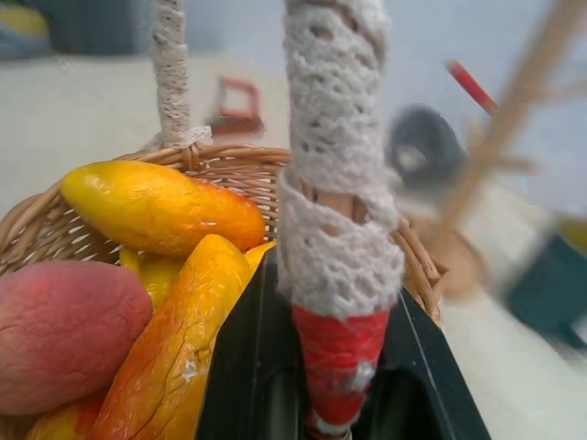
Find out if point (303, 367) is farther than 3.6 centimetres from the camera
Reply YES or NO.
YES
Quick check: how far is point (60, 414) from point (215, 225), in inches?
They're about 4.2 inches apart.
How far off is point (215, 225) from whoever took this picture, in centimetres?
That's 20.2 centimetres.
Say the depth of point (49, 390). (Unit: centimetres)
Roughly 12.9 centimetres from the viewpoint.
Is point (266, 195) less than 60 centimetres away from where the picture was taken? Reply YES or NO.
YES
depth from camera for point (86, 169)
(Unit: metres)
It's roughly 0.186 metres from the lens.
